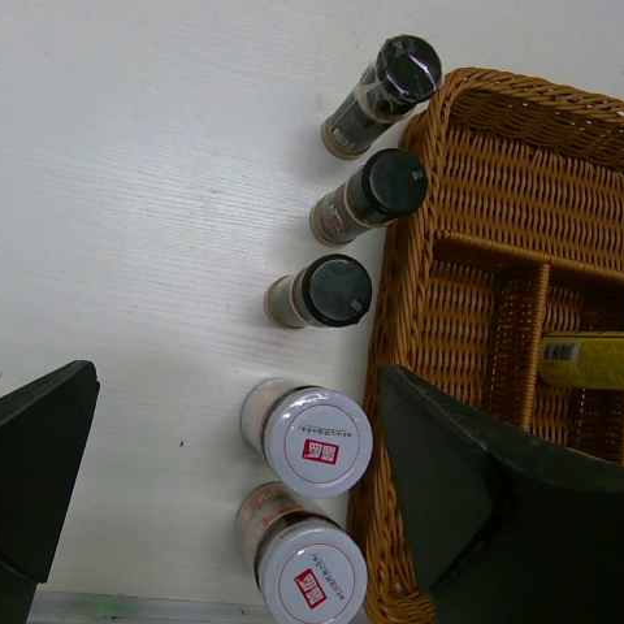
In the real scene, the basket at pixel [544, 230] and the black cap at pixel [336, 289] are separated by 25.0 centimeters, point to point.
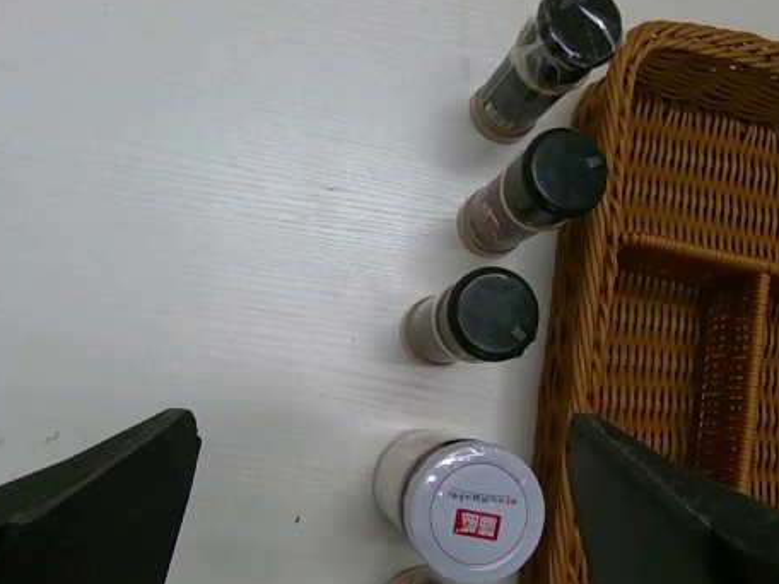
In the real scene, the basket at pixel [759, 309] and the dark jar at pixel [573, 36] are separated by 18.1 centimeters, point to point.
